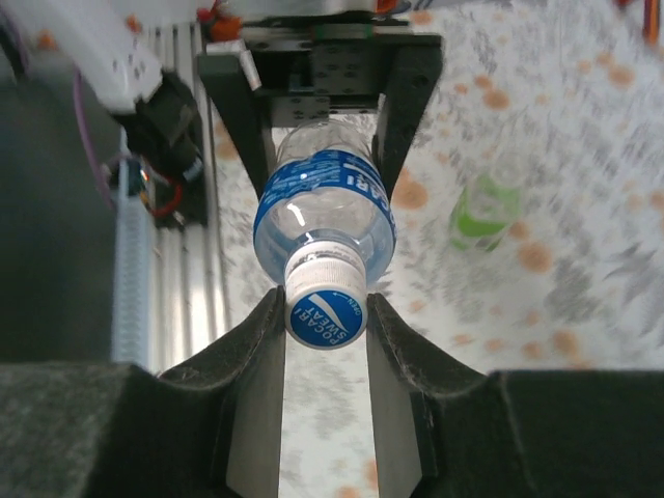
Q1. If this image were spun half a turn, would the gripper appear right of the green bottle at x=482, y=213?
A1. yes

Q2. To set a cup at the far left of the pair in the image, next to which object should it go, the blue-and-white cap at x=325, y=309 or the green bottle at x=482, y=213?
A2. the blue-and-white cap

Q3. Would a student be correct in claiming the camera is closer to the green bottle at x=482, y=213 than to the blue-and-white cap at x=325, y=309?
A3. no

Q4. Rotate this image 180 degrees: would the blue-and-white cap at x=325, y=309 then appear lower than the green bottle at x=482, y=213?
A4. no

Q5. If the image is revealed gradually from the bottom up, which of the green bottle at x=482, y=213 or the blue-and-white cap at x=325, y=309 appears first?
A5. the blue-and-white cap

